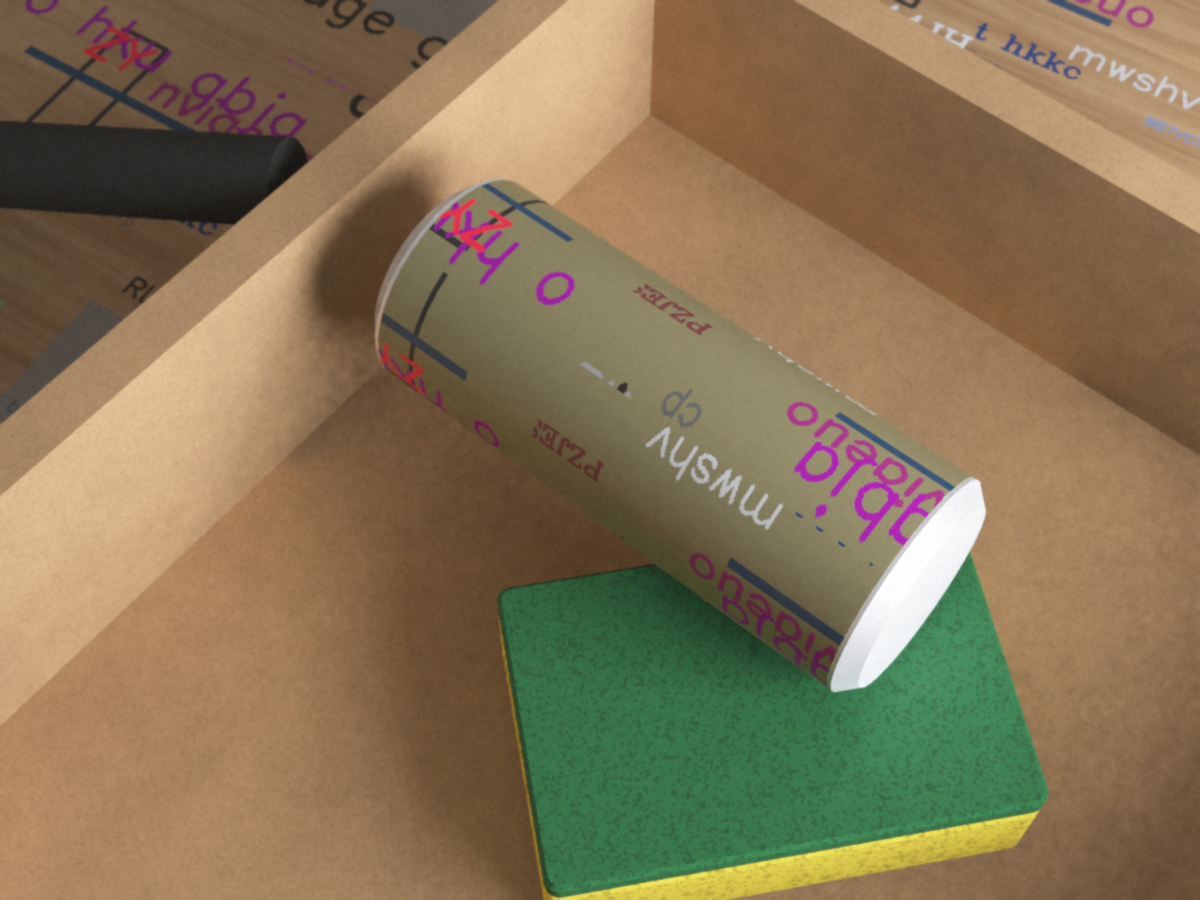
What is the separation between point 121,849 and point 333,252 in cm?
14.4

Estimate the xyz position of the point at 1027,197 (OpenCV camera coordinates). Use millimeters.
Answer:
(103, -61, 412)

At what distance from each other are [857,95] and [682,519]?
0.140 m

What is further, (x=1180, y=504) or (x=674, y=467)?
(x=1180, y=504)

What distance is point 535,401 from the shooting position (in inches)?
14.11

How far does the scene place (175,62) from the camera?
1.666 ft

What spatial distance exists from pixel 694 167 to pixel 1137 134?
0.130 meters

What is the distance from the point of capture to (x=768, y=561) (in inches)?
13.30

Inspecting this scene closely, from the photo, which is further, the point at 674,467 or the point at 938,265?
the point at 938,265

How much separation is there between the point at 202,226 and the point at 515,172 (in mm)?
94

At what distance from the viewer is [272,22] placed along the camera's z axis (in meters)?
0.516

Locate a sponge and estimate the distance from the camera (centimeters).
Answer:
[751,745], 36.3 centimeters

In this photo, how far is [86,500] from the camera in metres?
0.373

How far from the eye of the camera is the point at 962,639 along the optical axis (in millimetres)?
376

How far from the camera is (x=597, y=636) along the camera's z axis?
0.376 m

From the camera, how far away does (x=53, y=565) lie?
377 millimetres

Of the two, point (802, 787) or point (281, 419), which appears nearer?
point (802, 787)

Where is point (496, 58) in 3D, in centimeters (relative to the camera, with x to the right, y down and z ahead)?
(-2.5, -9.4, 40.8)
